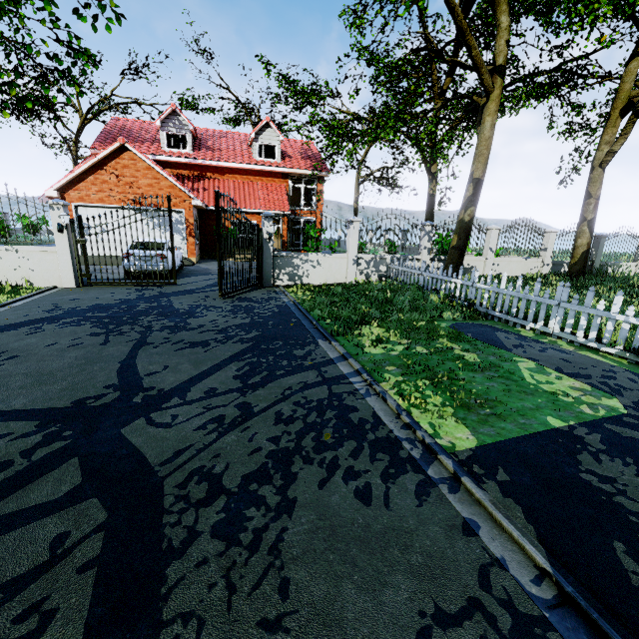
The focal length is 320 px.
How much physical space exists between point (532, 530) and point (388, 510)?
1018mm

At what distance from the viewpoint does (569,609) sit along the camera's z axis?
183cm

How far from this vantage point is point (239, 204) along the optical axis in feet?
70.2

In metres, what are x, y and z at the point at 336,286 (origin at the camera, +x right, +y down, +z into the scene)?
(0.67, -1.28, 12.20)

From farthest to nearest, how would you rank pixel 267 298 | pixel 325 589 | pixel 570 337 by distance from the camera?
1. pixel 267 298
2. pixel 570 337
3. pixel 325 589

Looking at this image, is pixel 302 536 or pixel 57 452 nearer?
pixel 302 536

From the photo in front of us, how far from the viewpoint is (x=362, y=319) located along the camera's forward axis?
7.42 meters

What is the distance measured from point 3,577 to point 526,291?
8.56 meters

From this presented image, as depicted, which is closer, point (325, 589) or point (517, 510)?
point (325, 589)

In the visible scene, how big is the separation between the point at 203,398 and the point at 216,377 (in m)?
0.57

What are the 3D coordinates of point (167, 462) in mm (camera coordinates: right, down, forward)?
(-1329, 1251, 2789)

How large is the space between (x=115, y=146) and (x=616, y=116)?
20.9 m

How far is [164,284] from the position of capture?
10.9 meters

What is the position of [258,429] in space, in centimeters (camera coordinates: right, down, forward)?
(-64, 114, 331)

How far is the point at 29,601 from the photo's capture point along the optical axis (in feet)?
5.67

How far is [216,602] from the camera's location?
177 cm

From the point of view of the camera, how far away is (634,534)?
7.38 feet

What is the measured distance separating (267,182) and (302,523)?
24474mm

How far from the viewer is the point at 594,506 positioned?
2.48m

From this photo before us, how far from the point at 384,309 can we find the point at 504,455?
5578mm

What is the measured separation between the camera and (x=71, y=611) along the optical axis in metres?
1.69

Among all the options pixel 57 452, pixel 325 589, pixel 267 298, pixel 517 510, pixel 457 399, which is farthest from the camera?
pixel 267 298
